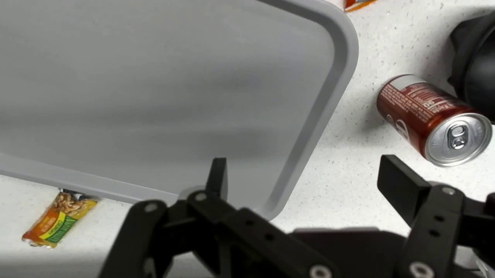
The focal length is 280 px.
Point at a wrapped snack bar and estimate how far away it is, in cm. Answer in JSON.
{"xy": [57, 220], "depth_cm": 37.7}
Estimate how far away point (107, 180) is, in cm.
37.5
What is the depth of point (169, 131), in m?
0.343
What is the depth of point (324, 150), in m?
0.364
